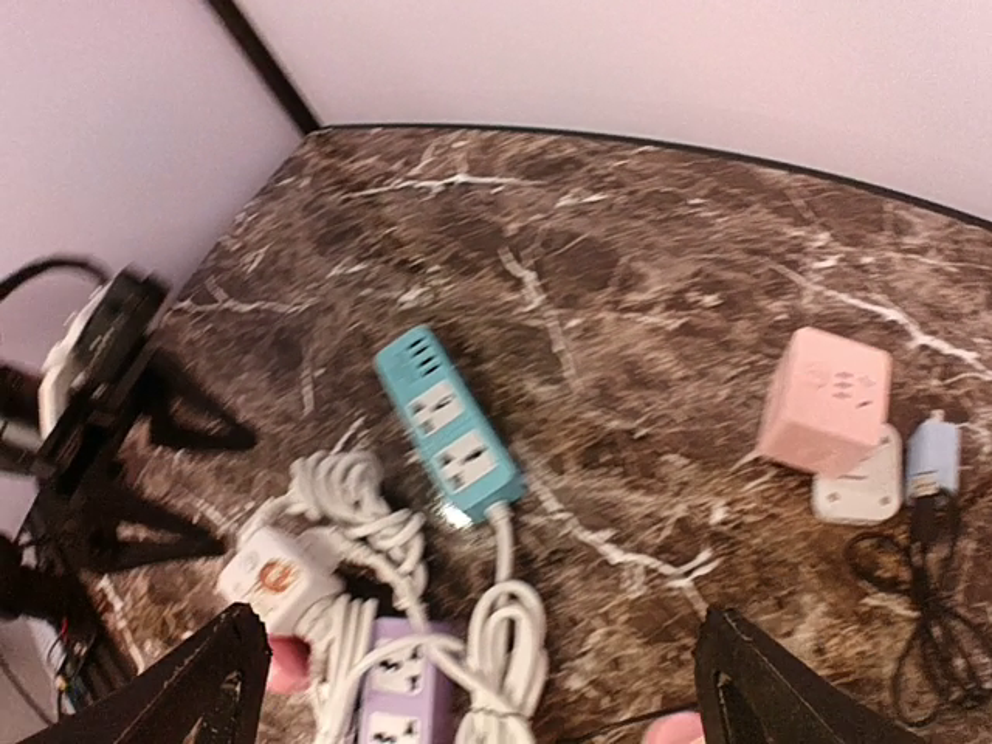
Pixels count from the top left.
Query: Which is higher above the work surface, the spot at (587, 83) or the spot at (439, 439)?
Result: spot at (587, 83)
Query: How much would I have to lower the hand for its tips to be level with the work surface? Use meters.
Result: 0.238
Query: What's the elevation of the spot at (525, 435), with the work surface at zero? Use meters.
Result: 0.000
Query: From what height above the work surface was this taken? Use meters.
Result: 0.339
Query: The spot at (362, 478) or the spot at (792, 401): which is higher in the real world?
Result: spot at (792, 401)
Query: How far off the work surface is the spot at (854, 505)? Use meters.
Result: 0.017
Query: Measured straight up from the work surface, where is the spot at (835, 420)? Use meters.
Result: 0.078
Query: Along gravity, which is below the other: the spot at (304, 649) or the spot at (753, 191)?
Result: spot at (753, 191)
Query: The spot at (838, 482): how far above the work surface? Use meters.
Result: 0.016
